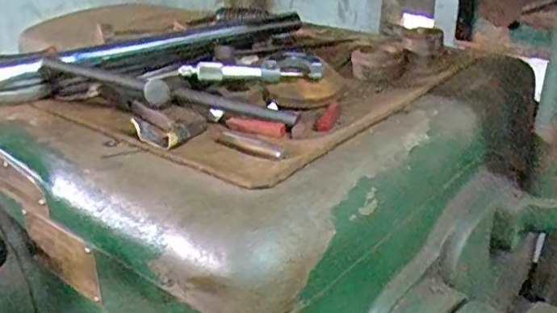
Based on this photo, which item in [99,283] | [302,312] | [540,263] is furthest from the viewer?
[540,263]

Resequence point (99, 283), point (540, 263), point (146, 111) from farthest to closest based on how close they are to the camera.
point (540, 263), point (146, 111), point (99, 283)

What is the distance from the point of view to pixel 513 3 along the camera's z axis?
100.2cm

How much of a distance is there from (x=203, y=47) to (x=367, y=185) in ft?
1.028

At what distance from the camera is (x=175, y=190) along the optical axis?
0.403m

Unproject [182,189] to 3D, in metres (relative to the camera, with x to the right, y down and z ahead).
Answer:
(-0.067, 0.023, 0.401)

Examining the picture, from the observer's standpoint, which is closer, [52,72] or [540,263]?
[52,72]

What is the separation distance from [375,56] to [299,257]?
1.092 feet

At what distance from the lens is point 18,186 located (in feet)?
1.566

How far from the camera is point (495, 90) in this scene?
595mm

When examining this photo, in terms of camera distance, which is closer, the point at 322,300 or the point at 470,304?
the point at 322,300

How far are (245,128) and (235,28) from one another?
0.727 feet

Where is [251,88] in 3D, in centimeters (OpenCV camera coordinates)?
(-2.6, -6.5, 54.3)

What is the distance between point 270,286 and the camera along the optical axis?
348 millimetres

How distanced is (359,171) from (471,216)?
0.495 ft

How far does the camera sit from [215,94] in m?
0.541

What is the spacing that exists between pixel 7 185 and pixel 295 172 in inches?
9.95

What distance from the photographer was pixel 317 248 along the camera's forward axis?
14.59 inches

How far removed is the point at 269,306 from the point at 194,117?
212 mm

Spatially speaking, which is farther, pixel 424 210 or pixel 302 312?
pixel 424 210

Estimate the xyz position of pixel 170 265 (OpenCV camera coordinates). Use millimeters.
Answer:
(-70, 71, 372)

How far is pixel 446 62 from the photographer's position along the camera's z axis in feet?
2.113

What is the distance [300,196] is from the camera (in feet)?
1.301
